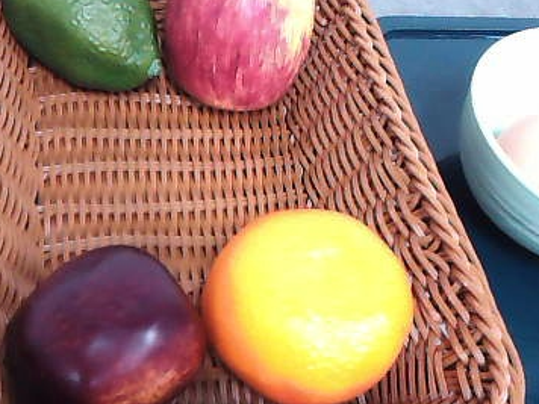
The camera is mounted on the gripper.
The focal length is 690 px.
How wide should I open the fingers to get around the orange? Roughly 72 mm
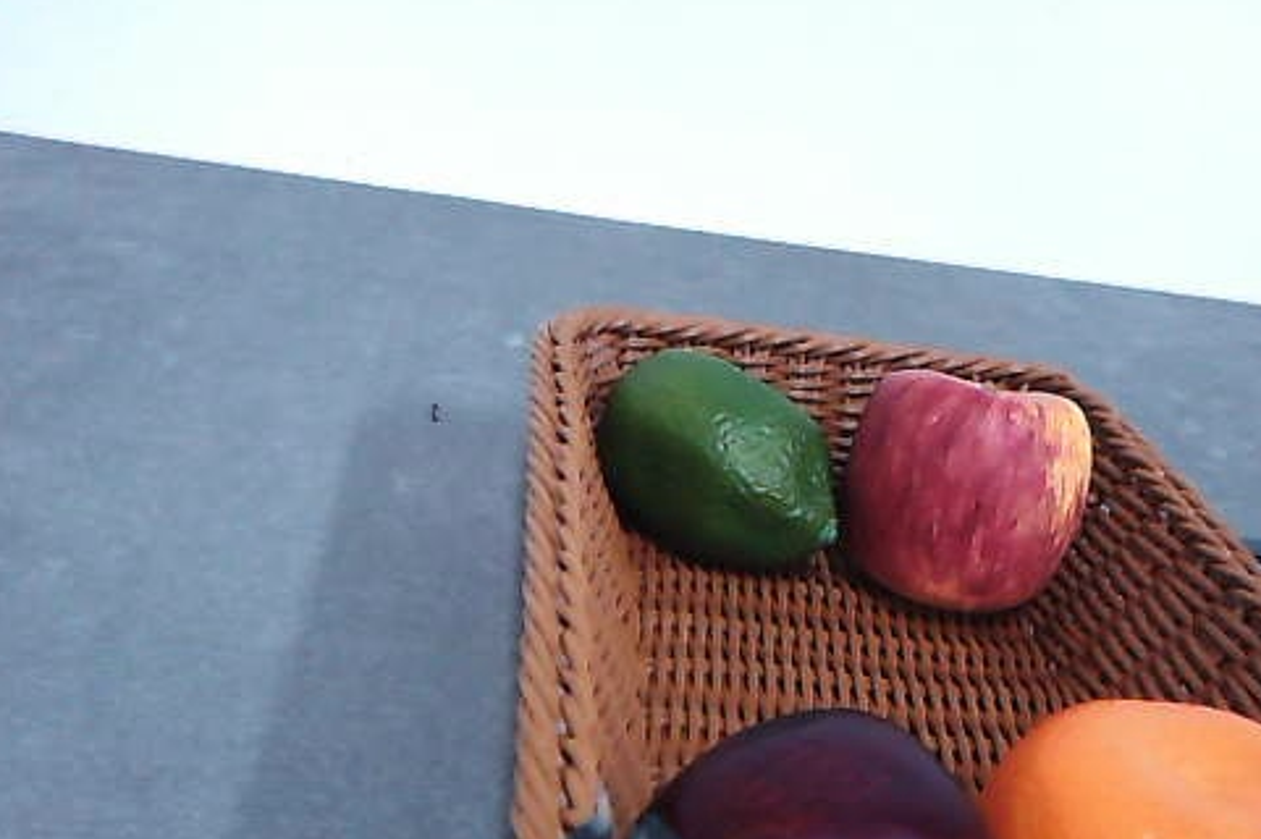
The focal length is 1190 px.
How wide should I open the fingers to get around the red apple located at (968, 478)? Roughly 68 mm
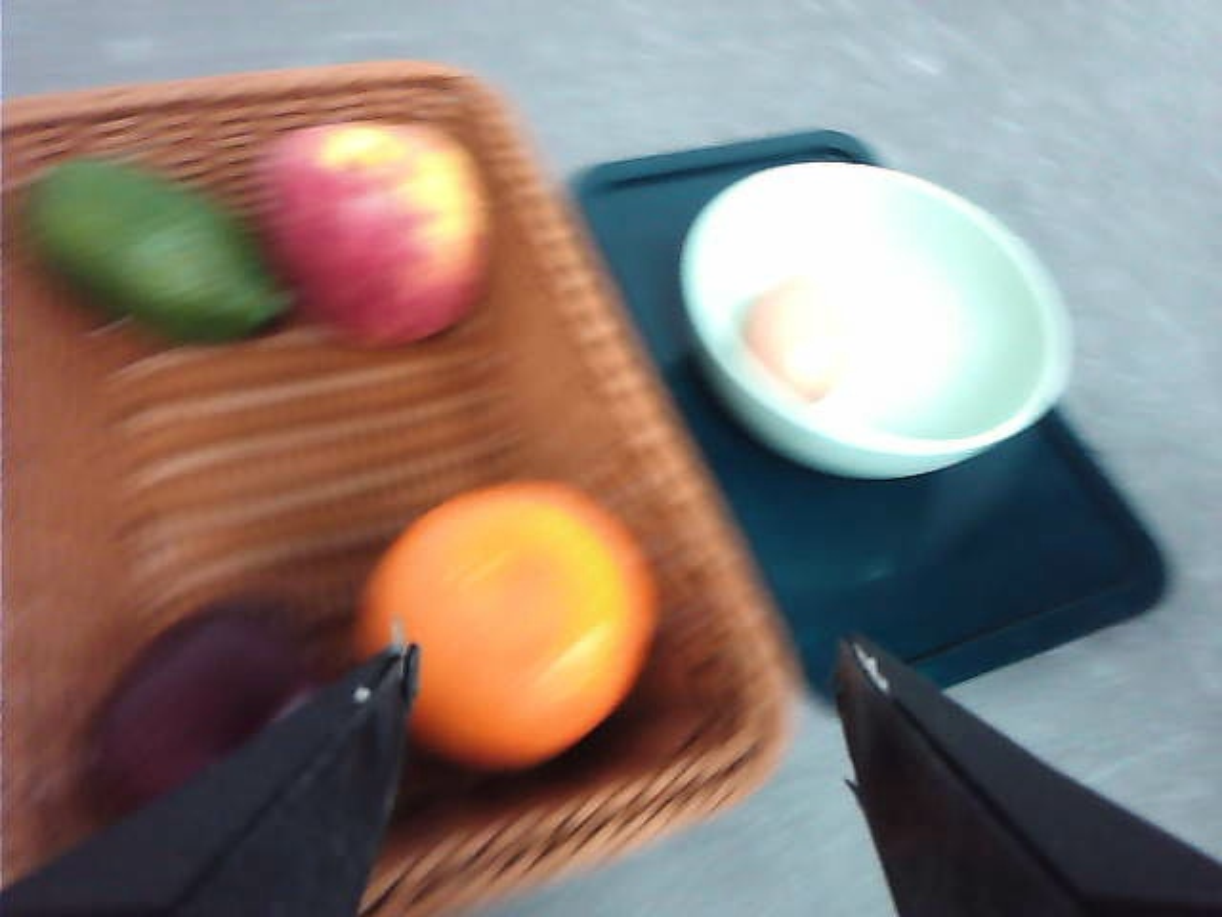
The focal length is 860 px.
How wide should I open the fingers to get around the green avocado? Roughly 46 mm
